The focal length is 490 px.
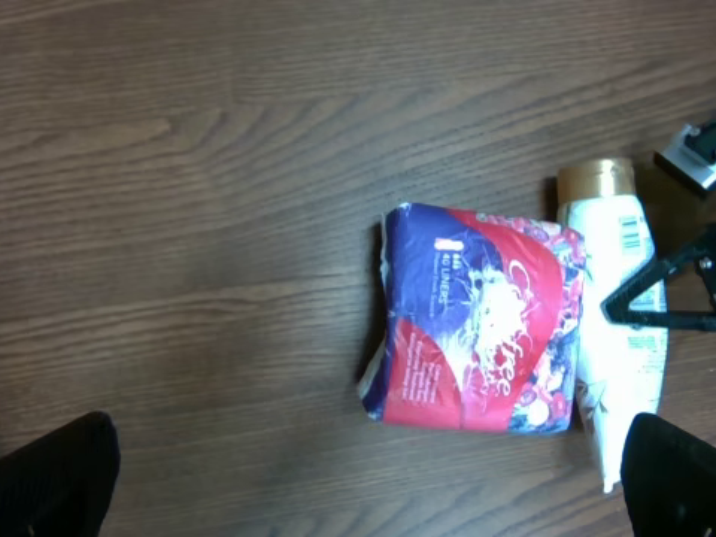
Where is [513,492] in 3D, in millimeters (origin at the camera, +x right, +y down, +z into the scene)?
(110, 158, 337)

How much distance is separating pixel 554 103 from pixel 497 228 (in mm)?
134

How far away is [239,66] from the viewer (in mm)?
345

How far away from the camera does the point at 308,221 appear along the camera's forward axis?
0.340 m

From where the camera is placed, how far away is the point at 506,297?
11.12 inches

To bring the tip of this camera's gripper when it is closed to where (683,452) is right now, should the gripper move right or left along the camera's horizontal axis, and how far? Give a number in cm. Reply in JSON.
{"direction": "right", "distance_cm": 5.1}

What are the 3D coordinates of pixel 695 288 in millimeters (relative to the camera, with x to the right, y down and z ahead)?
(253, 15, 356)

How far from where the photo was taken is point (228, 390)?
0.329 metres

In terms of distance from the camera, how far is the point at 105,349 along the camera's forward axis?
32.5cm

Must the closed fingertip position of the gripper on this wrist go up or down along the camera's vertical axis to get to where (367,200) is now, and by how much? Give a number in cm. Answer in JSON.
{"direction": "up", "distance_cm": 8.2}

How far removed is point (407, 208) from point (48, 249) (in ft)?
0.796

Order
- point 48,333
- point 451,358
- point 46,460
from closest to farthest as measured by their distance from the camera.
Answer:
point 46,460, point 451,358, point 48,333

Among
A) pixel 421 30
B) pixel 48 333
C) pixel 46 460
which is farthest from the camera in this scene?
pixel 421 30

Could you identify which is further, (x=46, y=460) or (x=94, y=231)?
(x=94, y=231)

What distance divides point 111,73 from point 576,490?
441mm

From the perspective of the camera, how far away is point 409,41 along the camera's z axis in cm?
35.5

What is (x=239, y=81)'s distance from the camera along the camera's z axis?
1.129ft

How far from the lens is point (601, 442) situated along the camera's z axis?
30.0cm

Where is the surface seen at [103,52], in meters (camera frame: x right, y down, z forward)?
(-0.178, -0.151, 0.339)

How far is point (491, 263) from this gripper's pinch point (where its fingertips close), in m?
0.209

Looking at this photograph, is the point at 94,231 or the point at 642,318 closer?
the point at 642,318

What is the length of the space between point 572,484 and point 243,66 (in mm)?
378

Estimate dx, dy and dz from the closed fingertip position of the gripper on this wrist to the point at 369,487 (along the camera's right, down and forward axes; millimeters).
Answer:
(8, 116, 236)

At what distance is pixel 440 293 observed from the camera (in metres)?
0.282

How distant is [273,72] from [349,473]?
0.939ft

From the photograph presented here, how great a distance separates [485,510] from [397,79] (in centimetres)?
31.3

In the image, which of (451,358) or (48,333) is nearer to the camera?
(451,358)
